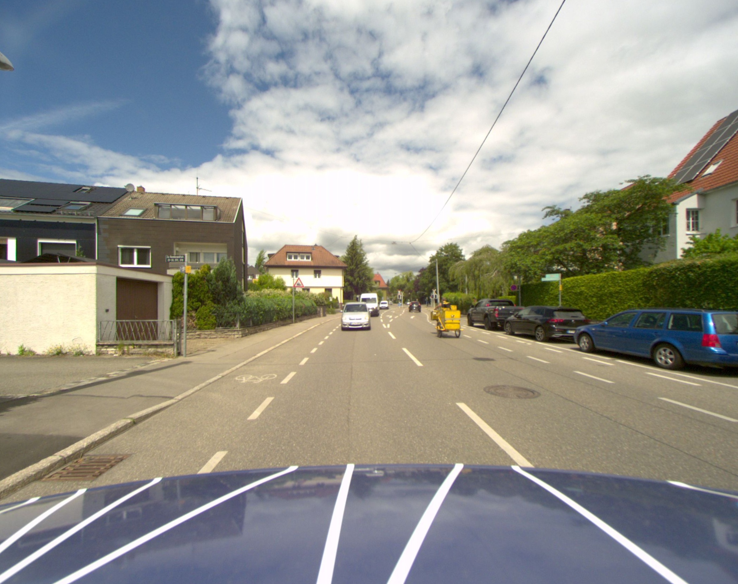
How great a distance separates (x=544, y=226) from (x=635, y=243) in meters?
5.40

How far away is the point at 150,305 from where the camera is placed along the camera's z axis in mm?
11630

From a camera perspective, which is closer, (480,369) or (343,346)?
(480,369)

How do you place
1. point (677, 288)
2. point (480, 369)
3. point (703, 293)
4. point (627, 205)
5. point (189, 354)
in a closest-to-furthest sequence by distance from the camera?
point (480, 369)
point (189, 354)
point (703, 293)
point (677, 288)
point (627, 205)

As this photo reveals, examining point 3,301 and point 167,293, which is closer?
point 3,301

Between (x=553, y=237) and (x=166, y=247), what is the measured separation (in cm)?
2505

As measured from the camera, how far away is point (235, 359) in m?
9.52

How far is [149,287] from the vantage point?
11663mm

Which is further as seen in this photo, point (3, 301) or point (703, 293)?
point (703, 293)

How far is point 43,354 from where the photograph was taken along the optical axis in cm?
867

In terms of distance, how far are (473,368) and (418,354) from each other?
2.32 m

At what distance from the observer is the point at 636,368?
28.8ft

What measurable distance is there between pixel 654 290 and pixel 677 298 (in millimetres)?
973

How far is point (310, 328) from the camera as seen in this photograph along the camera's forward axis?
19726mm

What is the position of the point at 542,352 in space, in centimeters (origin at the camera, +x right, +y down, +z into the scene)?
(585, 207, 1125)

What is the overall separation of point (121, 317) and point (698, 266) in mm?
19091

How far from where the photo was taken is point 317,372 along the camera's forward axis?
791cm

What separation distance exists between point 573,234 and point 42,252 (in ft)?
105

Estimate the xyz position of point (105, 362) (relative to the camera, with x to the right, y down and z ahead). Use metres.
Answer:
(-7.32, 1.96, 8.40)

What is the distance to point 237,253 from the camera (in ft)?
74.2

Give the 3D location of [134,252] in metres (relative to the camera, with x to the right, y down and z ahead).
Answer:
(-15.14, -2.49, 19.79)

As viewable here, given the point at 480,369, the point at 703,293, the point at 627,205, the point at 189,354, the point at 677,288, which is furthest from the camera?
the point at 627,205

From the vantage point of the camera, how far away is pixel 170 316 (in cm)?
1240
